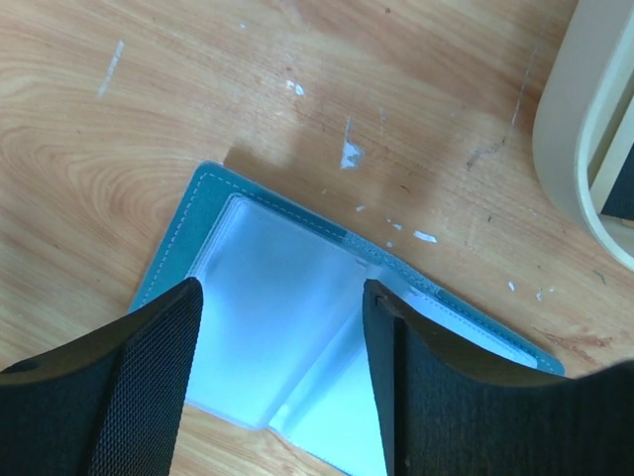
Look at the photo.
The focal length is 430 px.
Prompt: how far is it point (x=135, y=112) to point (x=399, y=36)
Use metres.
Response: 0.099 metres

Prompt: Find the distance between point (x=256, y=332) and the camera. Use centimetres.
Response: 16.9 centimetres

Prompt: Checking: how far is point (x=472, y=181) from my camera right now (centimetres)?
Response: 15.3 centimetres

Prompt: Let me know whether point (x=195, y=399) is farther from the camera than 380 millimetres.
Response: no

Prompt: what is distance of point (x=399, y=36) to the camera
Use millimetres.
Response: 139 millimetres

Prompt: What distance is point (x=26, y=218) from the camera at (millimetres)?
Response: 179 millimetres

